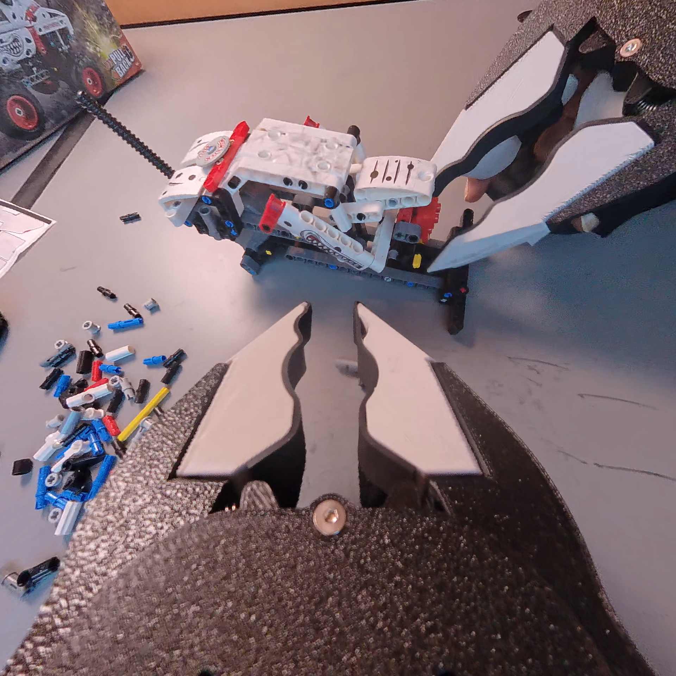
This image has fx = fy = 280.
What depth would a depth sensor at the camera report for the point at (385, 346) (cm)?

10.5cm

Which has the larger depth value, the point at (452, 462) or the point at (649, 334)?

The point at (649, 334)

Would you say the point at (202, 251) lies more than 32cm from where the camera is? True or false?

False

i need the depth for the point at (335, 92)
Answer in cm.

31.7cm

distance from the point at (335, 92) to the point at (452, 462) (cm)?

39.4cm

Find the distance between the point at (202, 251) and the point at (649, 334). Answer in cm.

32.3cm

